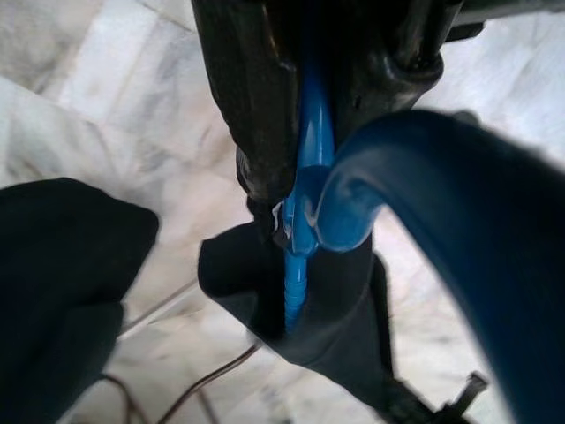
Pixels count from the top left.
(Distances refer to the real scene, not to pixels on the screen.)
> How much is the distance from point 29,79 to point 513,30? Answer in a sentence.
That's roughly 1084 millimeters.
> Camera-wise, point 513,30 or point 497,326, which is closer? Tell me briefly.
point 497,326
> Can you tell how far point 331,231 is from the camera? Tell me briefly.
Close to 74 millimeters.
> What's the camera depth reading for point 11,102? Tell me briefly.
Close to 846 millimeters.
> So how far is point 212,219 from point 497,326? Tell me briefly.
Roughly 927 millimeters.
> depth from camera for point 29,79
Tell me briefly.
Looks like 821 millimeters.
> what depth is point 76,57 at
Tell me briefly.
Depth: 794 millimeters.
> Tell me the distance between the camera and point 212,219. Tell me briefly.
Estimated at 942 millimeters.
